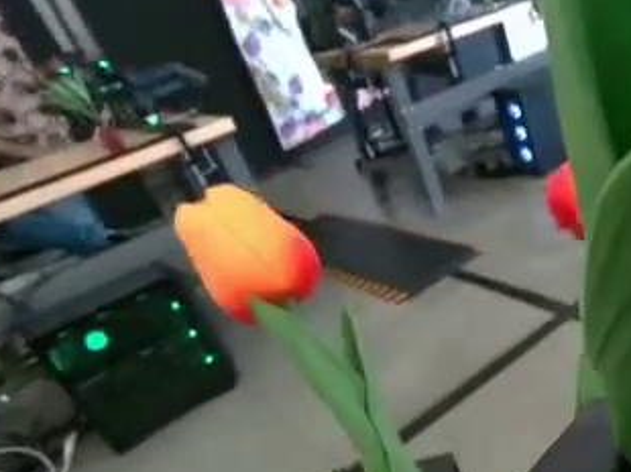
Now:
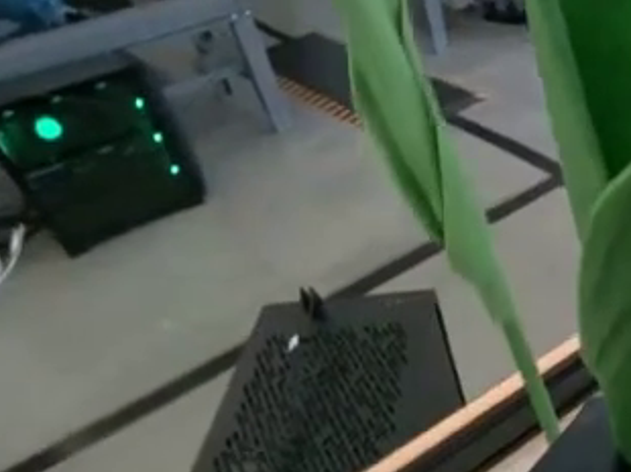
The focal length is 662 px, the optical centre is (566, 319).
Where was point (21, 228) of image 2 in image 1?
[73, 434]
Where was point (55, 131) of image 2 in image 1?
[102, 342]
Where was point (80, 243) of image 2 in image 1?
[126, 441]
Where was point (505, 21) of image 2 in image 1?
[497, 176]
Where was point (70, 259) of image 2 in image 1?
[118, 457]
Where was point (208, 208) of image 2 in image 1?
[241, 391]
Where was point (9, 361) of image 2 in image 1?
out of view
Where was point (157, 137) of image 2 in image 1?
[192, 333]
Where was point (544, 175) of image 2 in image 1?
[547, 316]
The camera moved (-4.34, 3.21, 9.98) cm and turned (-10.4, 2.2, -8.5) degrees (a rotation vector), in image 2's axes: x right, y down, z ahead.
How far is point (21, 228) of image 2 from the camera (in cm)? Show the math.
In image 1: (73, 434)
Lens distortion: too large to triangulate
Estimated depth ≈ 236.5 cm
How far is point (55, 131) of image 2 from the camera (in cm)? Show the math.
In image 1: (102, 342)
Lens distortion: too large to triangulate
Estimated depth ≈ 214.3 cm
